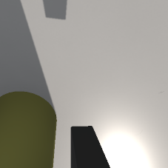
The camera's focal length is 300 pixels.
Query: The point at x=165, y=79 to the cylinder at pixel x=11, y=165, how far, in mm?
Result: Going straight from the point at x=165, y=79 to the cylinder at pixel x=11, y=165 covers 78 mm.
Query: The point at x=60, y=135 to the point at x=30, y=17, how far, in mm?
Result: Going straight from the point at x=60, y=135 to the point at x=30, y=17 covers 68 mm.
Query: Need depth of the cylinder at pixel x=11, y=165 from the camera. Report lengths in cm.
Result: Measured from the camera, the cylinder at pixel x=11, y=165 is 10.8 cm away.
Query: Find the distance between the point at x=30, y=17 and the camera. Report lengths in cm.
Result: Measured from the camera, the point at x=30, y=17 is 12.4 cm away.
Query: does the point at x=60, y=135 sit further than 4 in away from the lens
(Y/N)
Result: Y
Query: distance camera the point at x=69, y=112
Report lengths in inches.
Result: The point at x=69, y=112 sits 6.0 in from the camera.
